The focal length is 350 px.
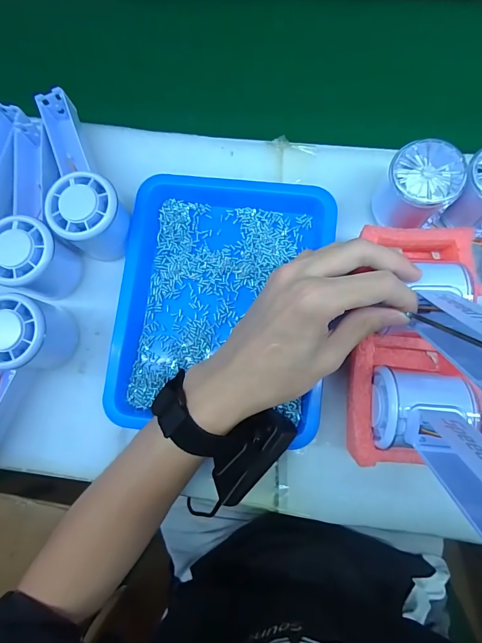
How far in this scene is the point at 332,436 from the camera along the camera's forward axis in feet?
0.965

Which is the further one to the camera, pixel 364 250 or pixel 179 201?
pixel 179 201

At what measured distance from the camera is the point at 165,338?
1.030 ft

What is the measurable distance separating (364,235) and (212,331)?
0.149 metres

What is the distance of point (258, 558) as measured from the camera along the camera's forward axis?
0.423 meters

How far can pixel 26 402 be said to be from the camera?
1.011 feet

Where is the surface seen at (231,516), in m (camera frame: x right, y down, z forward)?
(-0.013, 0.272, 0.490)

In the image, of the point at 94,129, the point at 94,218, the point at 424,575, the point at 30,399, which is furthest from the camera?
the point at 424,575

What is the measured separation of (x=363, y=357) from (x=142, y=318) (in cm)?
18.9

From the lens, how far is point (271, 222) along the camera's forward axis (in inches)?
12.69

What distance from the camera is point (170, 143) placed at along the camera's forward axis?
0.343 metres

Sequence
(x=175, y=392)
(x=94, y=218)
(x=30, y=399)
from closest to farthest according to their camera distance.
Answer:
1. (x=175, y=392)
2. (x=94, y=218)
3. (x=30, y=399)

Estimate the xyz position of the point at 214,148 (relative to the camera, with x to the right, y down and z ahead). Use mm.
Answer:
(-26, -169, 342)

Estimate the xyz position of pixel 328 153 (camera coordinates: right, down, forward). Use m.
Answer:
(0.082, -0.158, 0.330)

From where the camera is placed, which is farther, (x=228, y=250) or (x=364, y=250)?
(x=228, y=250)

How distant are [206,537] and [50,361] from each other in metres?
0.322

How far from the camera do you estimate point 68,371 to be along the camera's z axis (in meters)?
0.310

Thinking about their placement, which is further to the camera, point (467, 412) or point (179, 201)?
point (179, 201)

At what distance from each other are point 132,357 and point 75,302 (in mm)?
81

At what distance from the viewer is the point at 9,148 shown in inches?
12.15

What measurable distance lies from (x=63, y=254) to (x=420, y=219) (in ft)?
1.008

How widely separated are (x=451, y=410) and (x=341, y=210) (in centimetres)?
19.4

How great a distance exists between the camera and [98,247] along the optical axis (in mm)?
324
